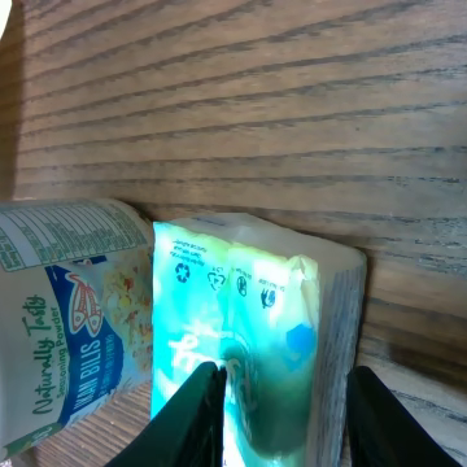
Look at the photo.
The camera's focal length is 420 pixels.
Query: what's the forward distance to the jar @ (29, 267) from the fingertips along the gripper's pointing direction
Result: 1.2 cm
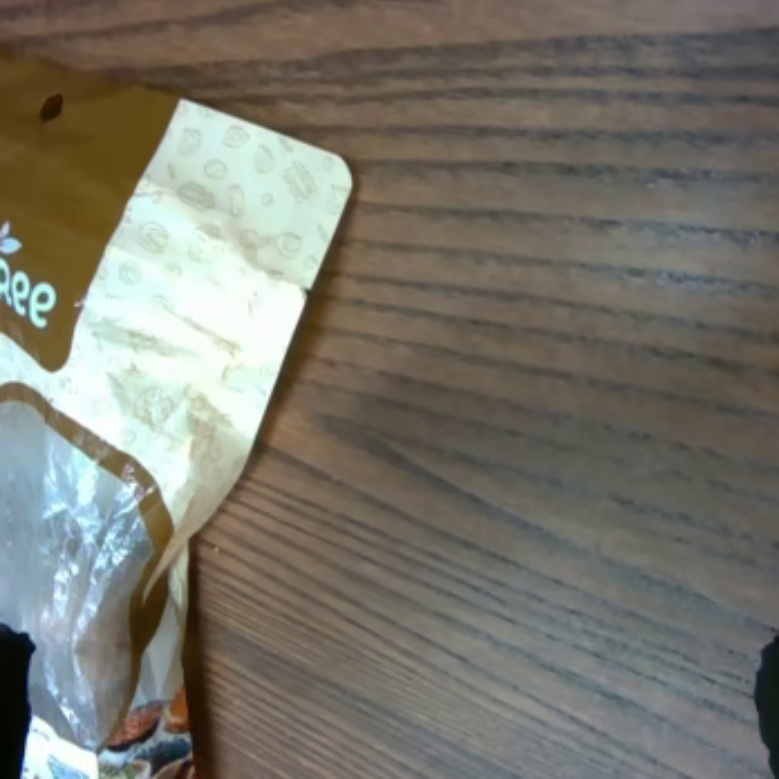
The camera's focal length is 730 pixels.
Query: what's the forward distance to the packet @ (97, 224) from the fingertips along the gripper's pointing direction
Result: 8.4 cm
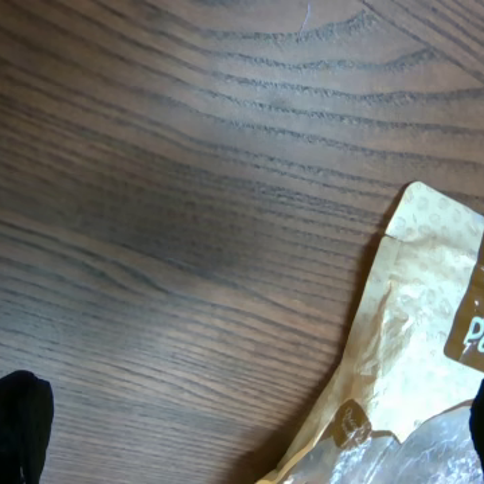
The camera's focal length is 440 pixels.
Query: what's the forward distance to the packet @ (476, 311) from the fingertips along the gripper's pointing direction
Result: 9.1 cm
